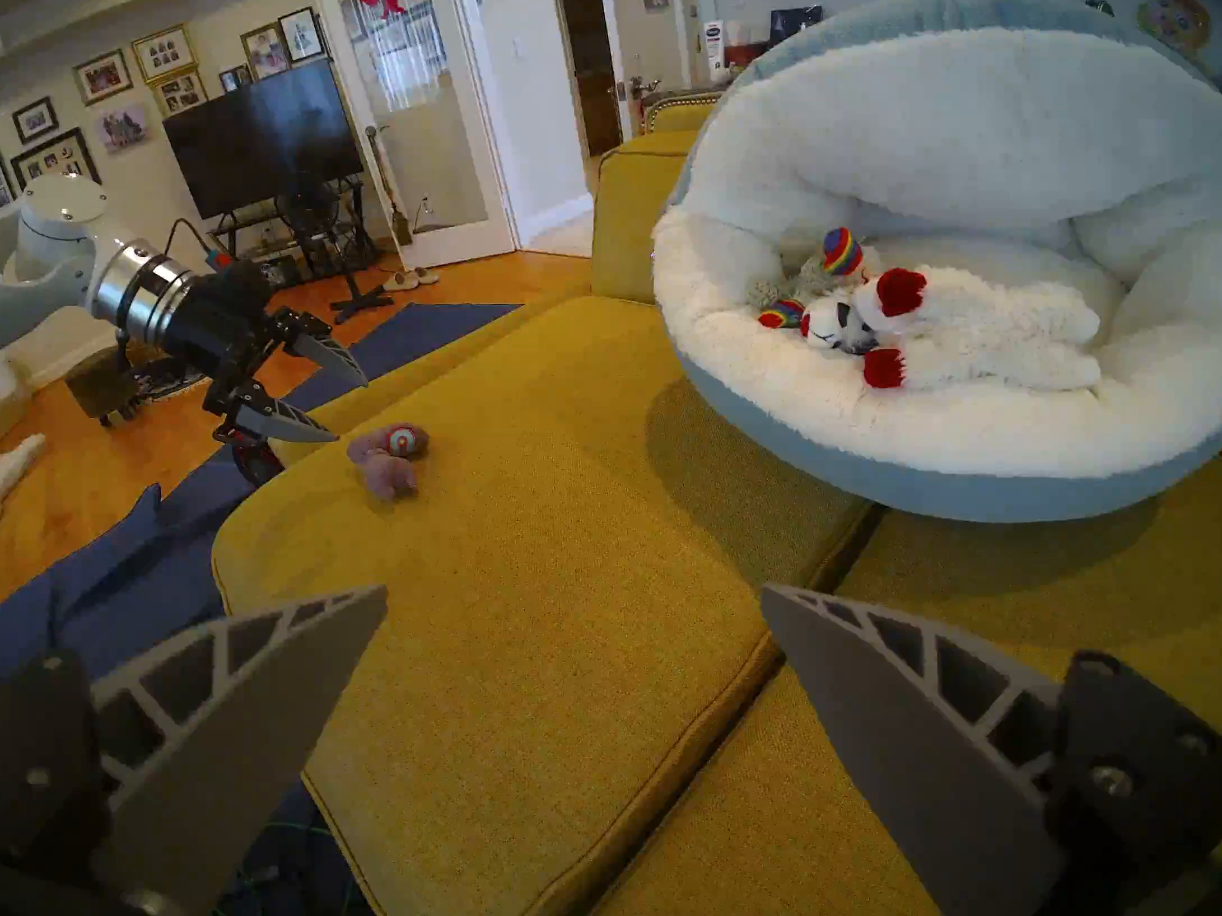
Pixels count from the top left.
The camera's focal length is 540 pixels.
How about the toy at pixel (381,452), does it exceed 20 centimetres across? True or false?
=> False
